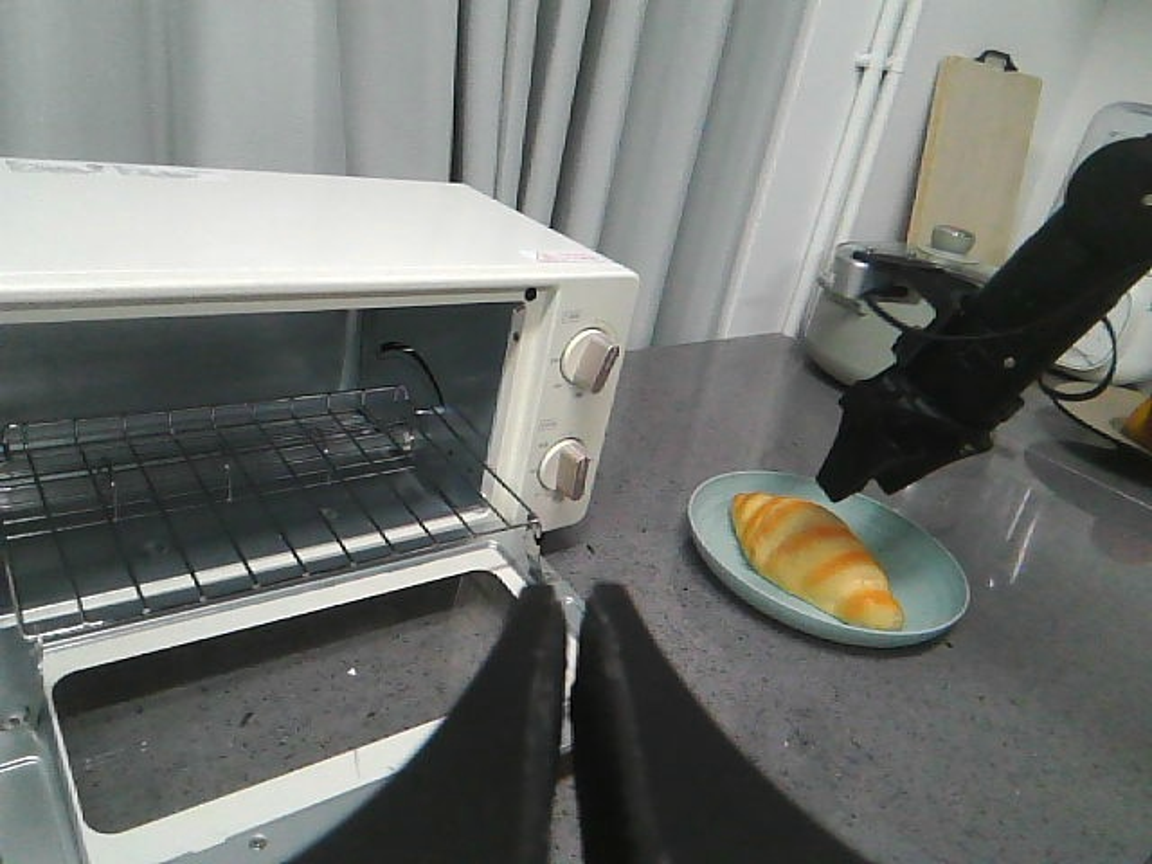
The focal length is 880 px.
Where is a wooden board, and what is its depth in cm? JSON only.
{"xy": [985, 107], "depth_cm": 117.9}
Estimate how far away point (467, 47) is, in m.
0.73
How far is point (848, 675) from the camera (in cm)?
54.7
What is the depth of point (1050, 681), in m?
0.58
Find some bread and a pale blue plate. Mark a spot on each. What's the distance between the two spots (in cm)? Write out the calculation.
Bread: at (801, 548), depth ≈ 60.9 cm
Pale blue plate: at (926, 576), depth ≈ 66.2 cm
Gap in the image plane ≈ 10.9 cm
Depth gap = 66.2 − 60.9 = 5.3 cm
Total distance = √(gap in the image plane² + depth gap²) = √(10.9² + 5.3²) = 12.1 cm
